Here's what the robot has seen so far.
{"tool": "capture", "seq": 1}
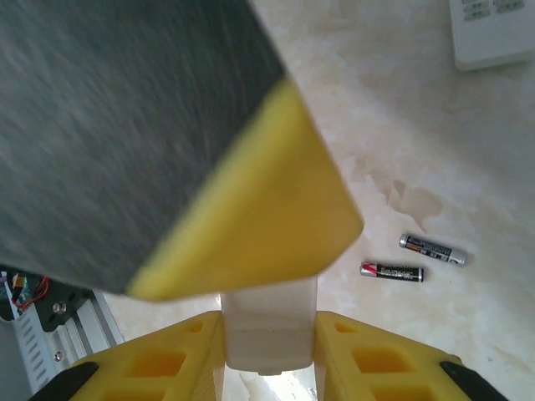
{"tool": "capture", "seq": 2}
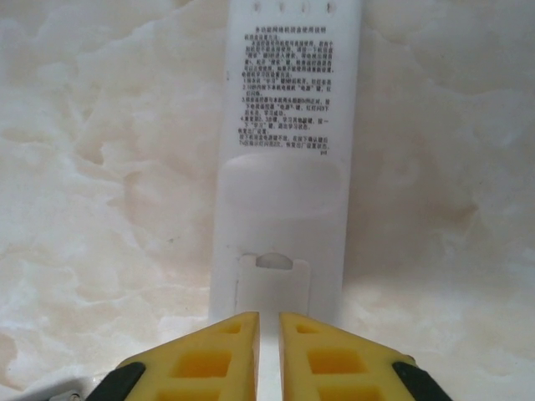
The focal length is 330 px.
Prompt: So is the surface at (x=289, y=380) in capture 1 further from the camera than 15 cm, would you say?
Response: Yes

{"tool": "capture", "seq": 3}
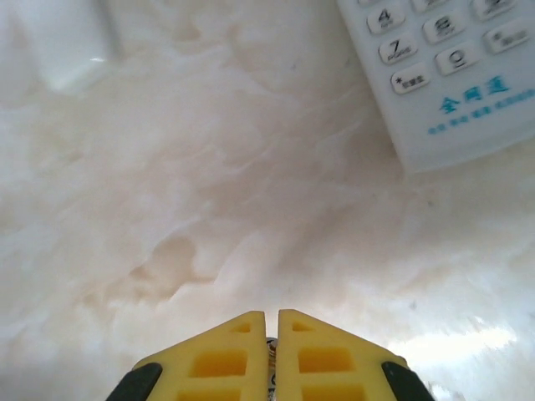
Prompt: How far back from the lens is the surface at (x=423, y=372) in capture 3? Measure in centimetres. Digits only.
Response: 13.0

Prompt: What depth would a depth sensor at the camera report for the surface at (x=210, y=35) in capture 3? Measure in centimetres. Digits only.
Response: 14.3

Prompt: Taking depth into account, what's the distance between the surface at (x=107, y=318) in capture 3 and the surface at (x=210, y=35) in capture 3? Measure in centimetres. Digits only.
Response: 15.0

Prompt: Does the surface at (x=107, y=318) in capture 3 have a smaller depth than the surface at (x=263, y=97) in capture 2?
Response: No

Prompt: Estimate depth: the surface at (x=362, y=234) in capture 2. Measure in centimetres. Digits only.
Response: 13.0

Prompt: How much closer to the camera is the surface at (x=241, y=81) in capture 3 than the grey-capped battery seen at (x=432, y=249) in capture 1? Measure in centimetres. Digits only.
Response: 8.2

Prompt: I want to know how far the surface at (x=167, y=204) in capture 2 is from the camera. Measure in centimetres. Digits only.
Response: 13.9

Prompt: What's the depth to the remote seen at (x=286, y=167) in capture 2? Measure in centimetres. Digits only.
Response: 11.4

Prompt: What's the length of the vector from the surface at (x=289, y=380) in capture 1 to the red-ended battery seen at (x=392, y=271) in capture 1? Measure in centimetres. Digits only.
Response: 11.3

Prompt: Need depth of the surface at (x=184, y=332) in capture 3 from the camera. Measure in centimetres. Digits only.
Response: 16.0

